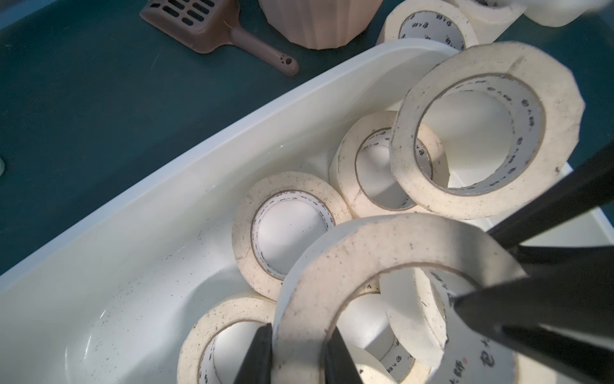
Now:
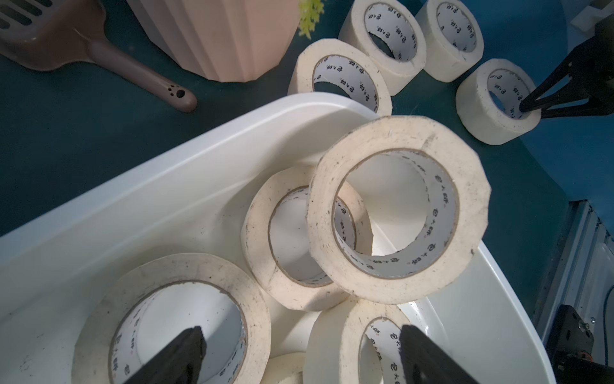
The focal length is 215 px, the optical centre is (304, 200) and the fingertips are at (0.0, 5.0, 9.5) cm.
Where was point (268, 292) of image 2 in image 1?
[352, 208]
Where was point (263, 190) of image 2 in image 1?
[353, 129]
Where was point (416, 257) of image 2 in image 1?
[494, 181]
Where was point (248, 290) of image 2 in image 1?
[338, 203]
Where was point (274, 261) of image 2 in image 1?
[358, 185]
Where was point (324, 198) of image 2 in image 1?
[409, 124]
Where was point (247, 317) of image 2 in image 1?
[337, 222]
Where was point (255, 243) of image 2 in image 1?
[344, 169]
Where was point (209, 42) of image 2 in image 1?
[316, 14]
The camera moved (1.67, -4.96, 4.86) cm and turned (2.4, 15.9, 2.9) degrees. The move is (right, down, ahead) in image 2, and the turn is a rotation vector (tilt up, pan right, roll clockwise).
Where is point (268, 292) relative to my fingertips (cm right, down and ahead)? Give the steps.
Same point in image 1: (352, 208)
Lens distortion: small
Without the rotation = (352, 208) rotated by (-2.4, -15.9, -2.9) degrees = (292, 216)
Disparity in y = 216 - 292 = -76 px
Pixels from centre = 216 - 200 = 16 px
Depth = (focal length · move down - pixels from centre · move ahead) / disparity = (215 · (-4.96) - 16 · 4.86) / (-76) = (-1066.4 - 77.76) / (-76) = -1144.16 / (-76) = 15.1 cm
Right of the camera ≈ -2.5 cm
Down from the camera ≈ 6.0 cm
From the fingertips = (right, down, depth) - fingertips = (-2.5, 6.0, 15.1) - (0.0, 5.0, 9.5) = (-2.5, 1.0, 5.6) cm
Between the fingers? no
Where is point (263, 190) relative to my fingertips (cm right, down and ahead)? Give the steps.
Same point in image 1: (353, 129)
Lens distortion: small, but non-square pixels can throw off triangulation
Depth by eye ≈ 17.2 cm
Right of the camera = (x - centre x) · depth / focal length = (263 - 304) · 17.2 / 215 = -3.3 cm
Down from the camera = (y - centre y) · depth / focal length = (190 - 200) · 17.2 / 215 = -0.8 cm
From the fingertips = (right, down, depth) - fingertips = (-3.3, -0.8, 17.2) - (0.0, 5.0, 9.5) = (-3.3, -5.8, 7.7) cm
Between the fingers? no
